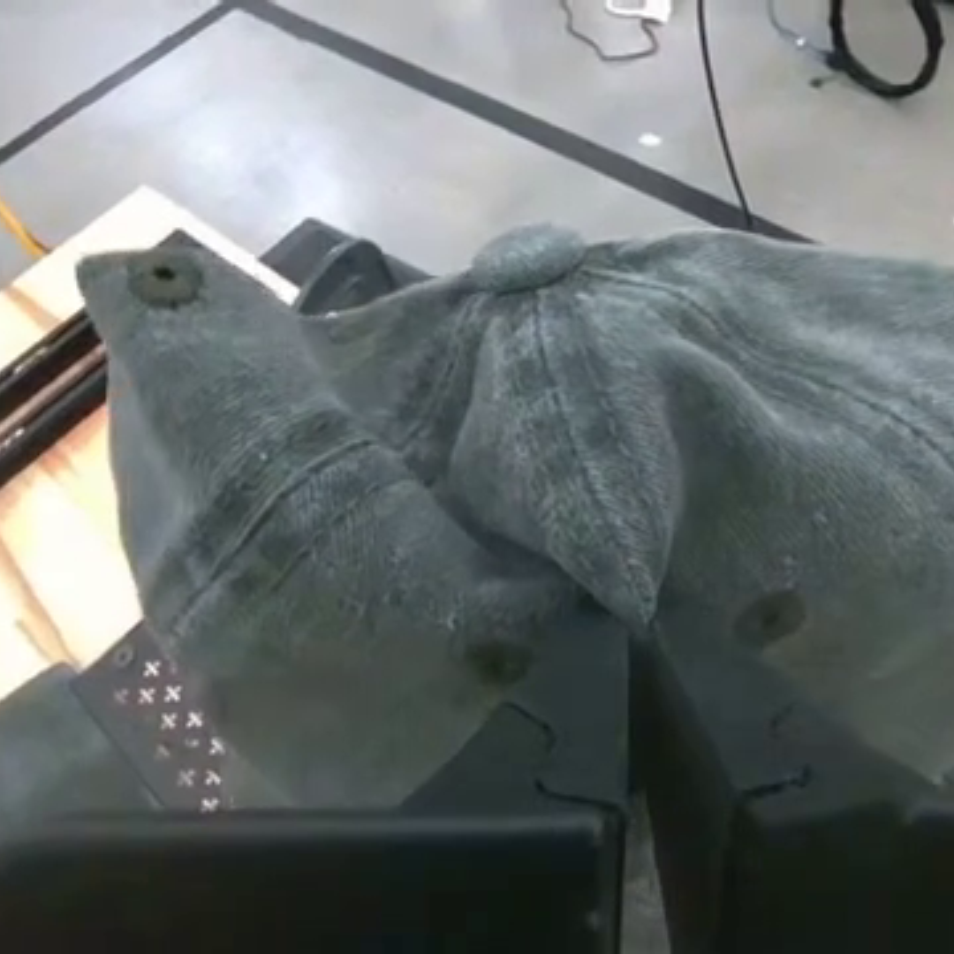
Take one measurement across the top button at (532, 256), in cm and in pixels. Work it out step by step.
Physical size ≈ 1.8 cm
Edge pixels: (470, 277), (581, 240)
Size in the image = √((581 − 470)² + (277 − 240)²) = 117 px
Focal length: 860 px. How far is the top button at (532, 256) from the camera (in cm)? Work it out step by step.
Distance = focal length × physical size / size in the image = 860 × 1.8 / 117 = 13.2 cm
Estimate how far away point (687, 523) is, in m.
0.118
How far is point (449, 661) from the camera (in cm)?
11.1
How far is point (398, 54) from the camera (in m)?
2.328
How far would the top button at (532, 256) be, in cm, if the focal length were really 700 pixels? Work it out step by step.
Distance = focal length × physical size / size in the image = 700 × 1.8 / 117 = 10.8 cm
